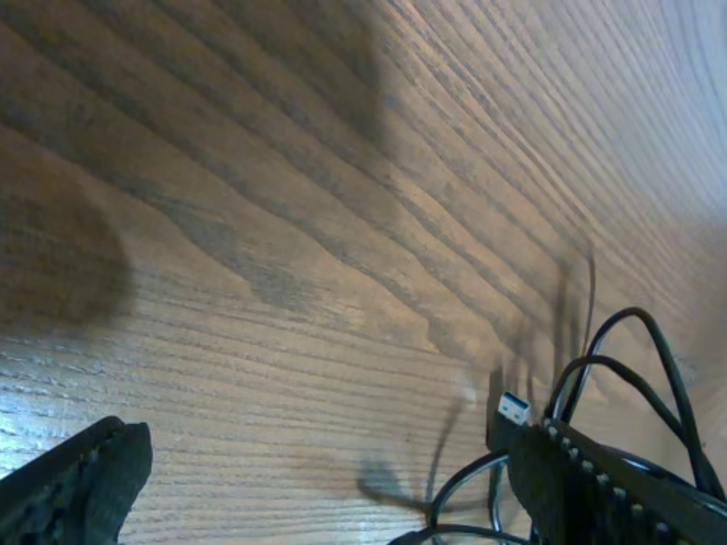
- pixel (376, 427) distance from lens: 18.7 cm
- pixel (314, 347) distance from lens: 15.7 cm
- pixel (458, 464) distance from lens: 23.2 cm
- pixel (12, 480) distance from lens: 6.5 cm
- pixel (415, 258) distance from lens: 17.7 cm
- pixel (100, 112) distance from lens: 10.1 cm
